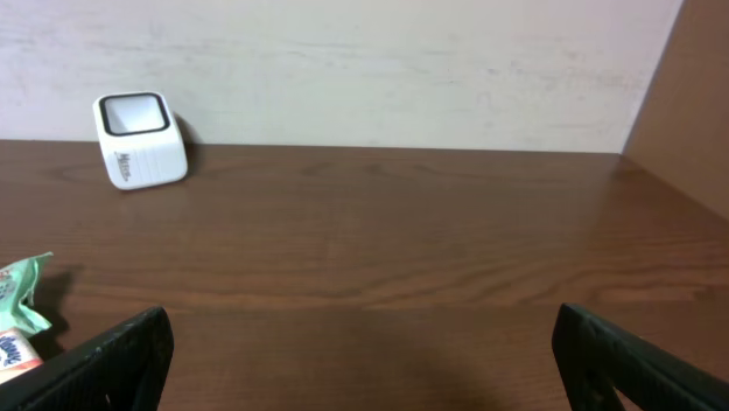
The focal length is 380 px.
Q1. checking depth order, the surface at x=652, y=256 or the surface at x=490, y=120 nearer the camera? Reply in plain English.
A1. Comparing the surface at x=652, y=256 with the surface at x=490, y=120, the nearer to the camera is the surface at x=652, y=256.

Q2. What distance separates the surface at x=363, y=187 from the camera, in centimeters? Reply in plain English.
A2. The camera sees the surface at x=363, y=187 at a depth of 50.5 centimeters.

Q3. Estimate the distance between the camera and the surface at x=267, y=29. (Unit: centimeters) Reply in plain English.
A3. From where the picture was taken, the surface at x=267, y=29 is about 51.1 centimeters away.

